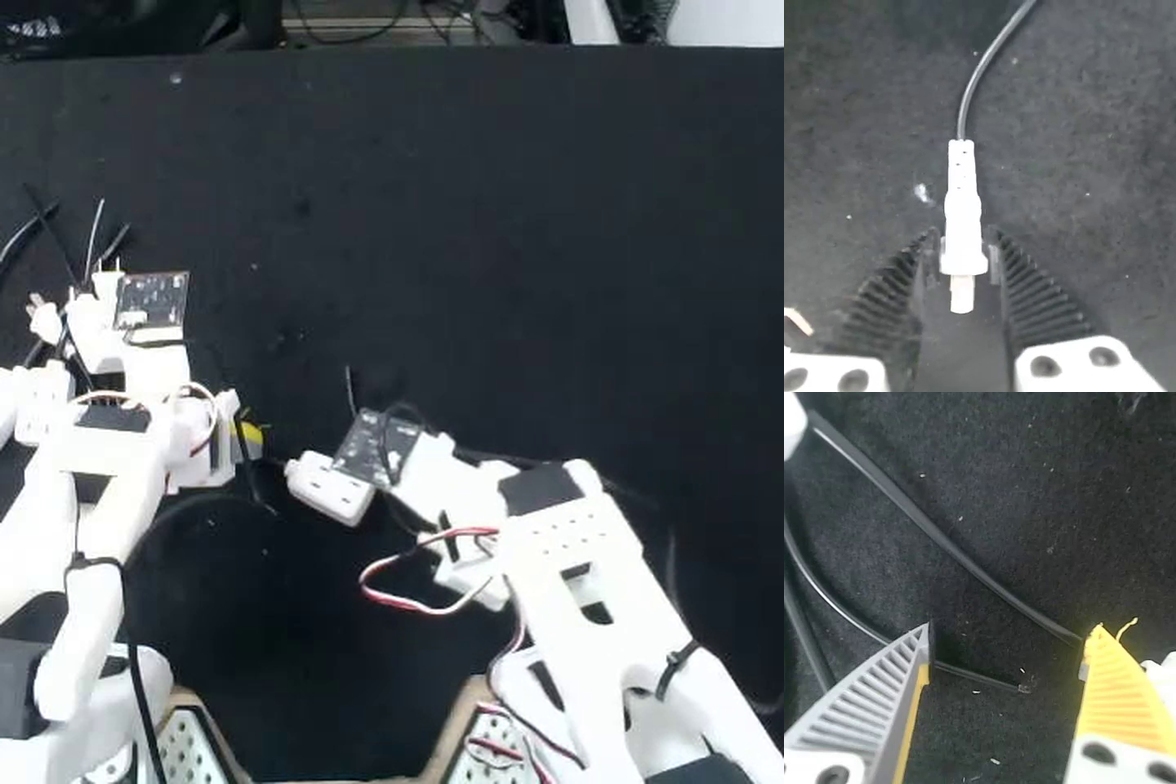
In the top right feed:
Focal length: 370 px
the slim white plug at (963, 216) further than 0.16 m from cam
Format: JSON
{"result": false}
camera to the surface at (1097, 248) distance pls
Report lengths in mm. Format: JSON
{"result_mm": 133}
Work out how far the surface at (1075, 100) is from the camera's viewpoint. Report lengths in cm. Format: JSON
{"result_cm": 11.2}
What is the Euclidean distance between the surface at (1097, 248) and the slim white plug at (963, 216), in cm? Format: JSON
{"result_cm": 5.4}
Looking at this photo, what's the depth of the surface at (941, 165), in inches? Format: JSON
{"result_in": 4.6}
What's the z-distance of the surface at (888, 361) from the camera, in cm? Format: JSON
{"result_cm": 7.7}
